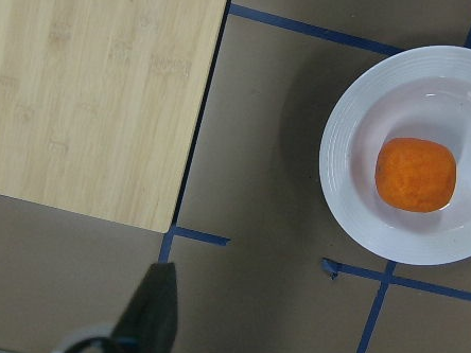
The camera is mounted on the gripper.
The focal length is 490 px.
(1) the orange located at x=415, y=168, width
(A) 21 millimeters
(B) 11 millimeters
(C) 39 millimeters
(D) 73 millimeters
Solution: (D) 73 millimeters
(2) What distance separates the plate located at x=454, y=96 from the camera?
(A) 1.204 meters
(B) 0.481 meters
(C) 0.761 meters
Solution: (B) 0.481 meters
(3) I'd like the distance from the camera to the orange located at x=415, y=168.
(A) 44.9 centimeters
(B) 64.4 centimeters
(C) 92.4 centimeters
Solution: (A) 44.9 centimeters
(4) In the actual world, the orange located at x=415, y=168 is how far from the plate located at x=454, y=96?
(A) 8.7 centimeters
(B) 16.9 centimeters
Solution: (A) 8.7 centimeters
